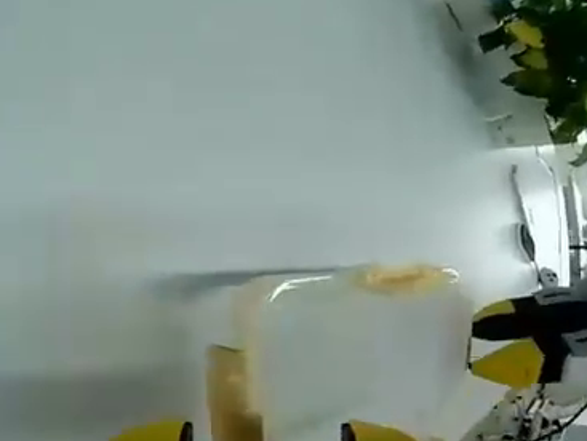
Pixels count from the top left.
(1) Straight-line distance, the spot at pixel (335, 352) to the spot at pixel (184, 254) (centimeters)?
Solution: 12.1 cm
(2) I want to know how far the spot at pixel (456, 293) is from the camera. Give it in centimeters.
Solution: 32.4 cm
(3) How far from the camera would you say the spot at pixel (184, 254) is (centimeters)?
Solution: 17.0 cm
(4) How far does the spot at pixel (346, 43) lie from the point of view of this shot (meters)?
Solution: 0.279 m
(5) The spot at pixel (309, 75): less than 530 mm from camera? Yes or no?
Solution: yes
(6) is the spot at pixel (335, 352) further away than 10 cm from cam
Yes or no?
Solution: yes
